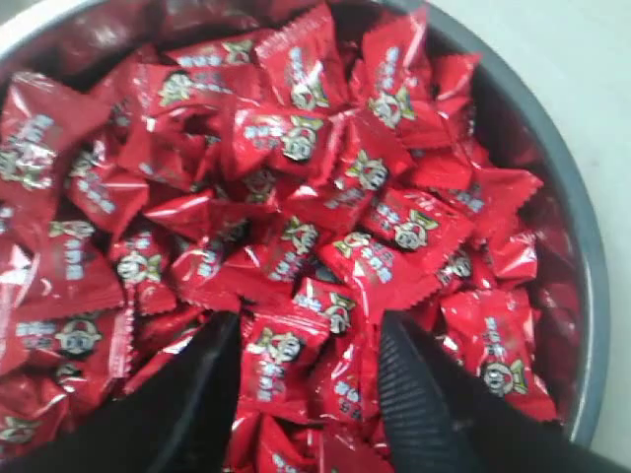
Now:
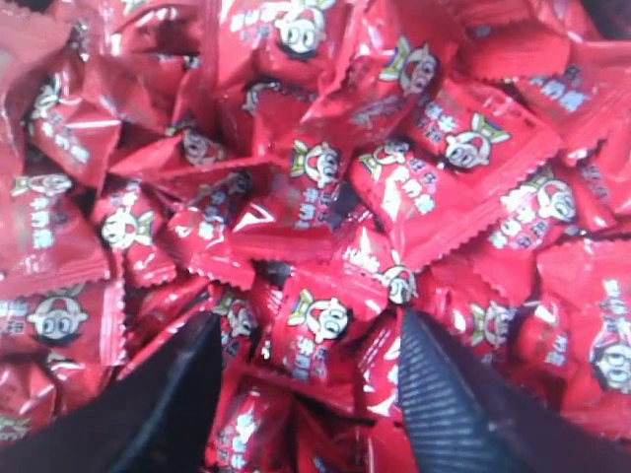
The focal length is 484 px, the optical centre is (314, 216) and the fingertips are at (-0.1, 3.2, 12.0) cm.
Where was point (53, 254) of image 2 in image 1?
[81, 285]
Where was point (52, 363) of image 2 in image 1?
[62, 376]
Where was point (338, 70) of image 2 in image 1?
[323, 170]
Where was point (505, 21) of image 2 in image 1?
[435, 146]
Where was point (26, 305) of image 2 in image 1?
[54, 325]
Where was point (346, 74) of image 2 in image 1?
[329, 173]
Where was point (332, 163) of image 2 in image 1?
[312, 240]
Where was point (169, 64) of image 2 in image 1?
[194, 140]
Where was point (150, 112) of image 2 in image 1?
[180, 174]
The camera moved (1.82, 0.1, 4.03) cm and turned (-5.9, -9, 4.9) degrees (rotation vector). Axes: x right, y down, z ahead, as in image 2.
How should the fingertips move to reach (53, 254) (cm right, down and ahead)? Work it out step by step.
In image 1: (81, 285)
Lens distortion: small
Corrected for the turn = (81, 285) rotated by (5.9, 9, -4.9) degrees = (175, 247)
Parallax in x = 175 - 53 = 122 px
Pixels from centre = 175 - 314 = -139 px
Depth = (focal length · move right - pixels from centre · move ahead) / parallax = (484 · 1.82 - (-139) · 4.03) / 122 = (880.88 - (-560.17)) / 122 = 1441.05 / 122 = 11.8 cm
Right of the camera = (x - centre x) · depth / focal length = (53 - 314) · 11.8 / 484 = -6.4 cm
Down from the camera = (y - centre y) · depth / focal length = (254 - 216) · 11.8 / 484 = 0.9 cm
Offset = (right, down, depth) - fingertips = (-6.4, 0.9, 11.8) - (-0.1, 3.2, 12.0) = (-6.3, -2.3, -0.2) cm
Between the fingers? no
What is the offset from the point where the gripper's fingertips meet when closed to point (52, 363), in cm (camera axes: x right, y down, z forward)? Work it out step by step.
In image 1: (62, 376)
Lens distortion: small
Corrected for the turn = (62, 376) rotated by (5.9, 9, -4.9) degrees = (168, 330)
Parallax in x = 168 - 52 = 116 px
Pixels from centre = 168 - 314 = -146 px
Depth = (focal length · move right - pixels from centre · move ahead) / parallax = (484 · 1.82 - (-146) · 4.03) / 116 = (880.88 - (-588.38)) / 116 = 1469.26 / 116 = 12.7 cm
Right of the camera = (x - centre x) · depth / focal length = (52 - 314) · 12.7 / 484 = -6.9 cm
Down from the camera = (y - centre y) · depth / focal length = (363 - 216) · 12.7 / 484 = 3.9 cm
Offset = (right, down, depth) - fingertips = (-6.9, 3.9, 12.7) - (-0.1, 3.2, 12.0) = (-6.8, 0.7, 0.7) cm
Between the fingers? no
